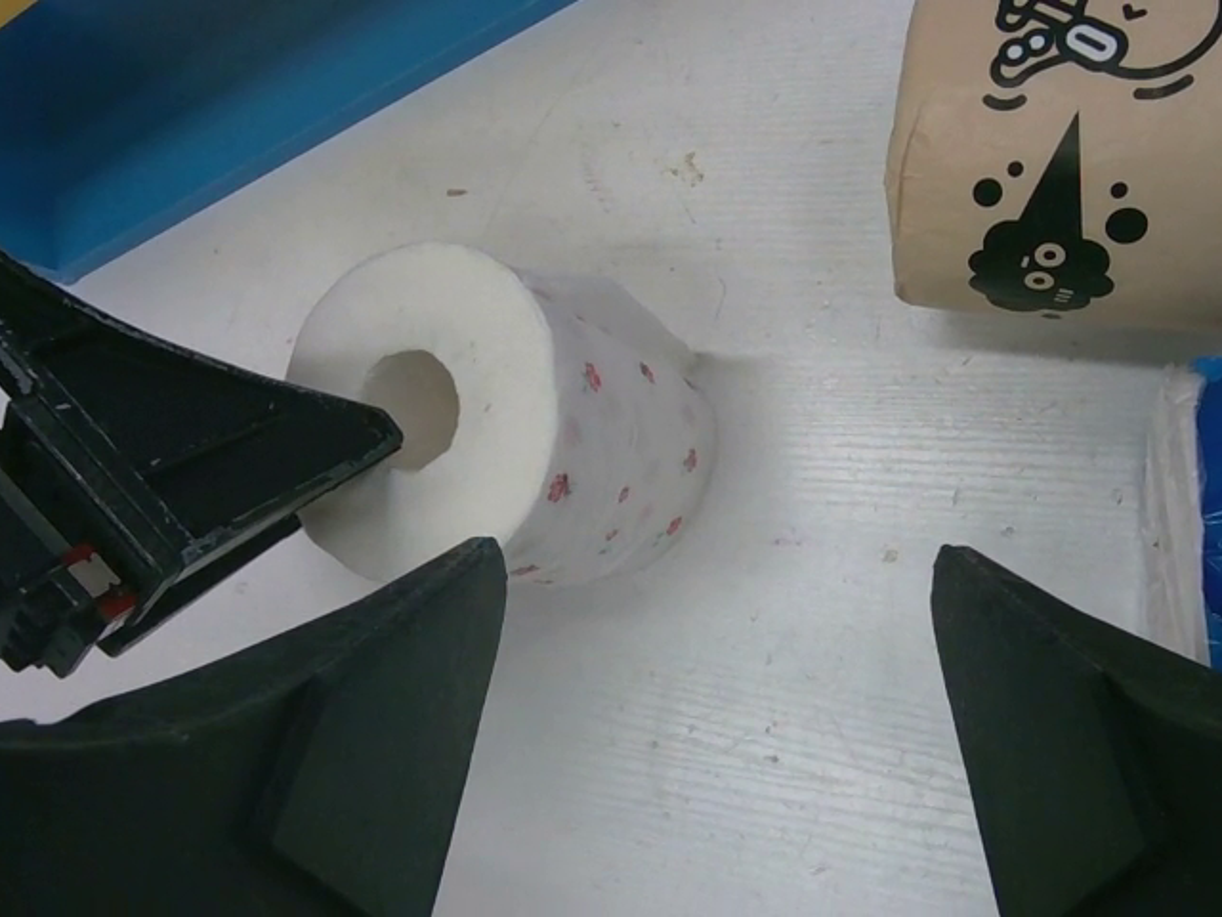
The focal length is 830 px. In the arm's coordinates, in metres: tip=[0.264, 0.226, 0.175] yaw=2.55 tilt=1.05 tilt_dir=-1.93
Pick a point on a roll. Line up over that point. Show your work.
Roll: pixel (522, 367)
Where the gripper would land: (896, 562)
Error right in the picture ≈ -0.086 m
Error up in the picture ≈ 0.056 m
Picture right, in the arm's axes = (cos(yaw), sin(yaw)) = (cos(2.55), sin(2.55)) = (-0.830, 0.558)
Picture up, in the arm's axes = (-sin(yaw), cos(yaw)) = (-0.558, -0.830)
Move = error right · picture right + error up · picture up = -0.086 · (-0.830, 0.558) + 0.056 · (-0.558, -0.830) = (0.040, -0.094) m
New position = tip + move = (0.264, 0.226) + (0.040, -0.094) = (0.304, 0.132) m
Length of the move = √(0.040² + (-0.094)²) = 0.102 m
Lined up before moving (within 0.02 m)? 0.102 ≥ 0.02, so no
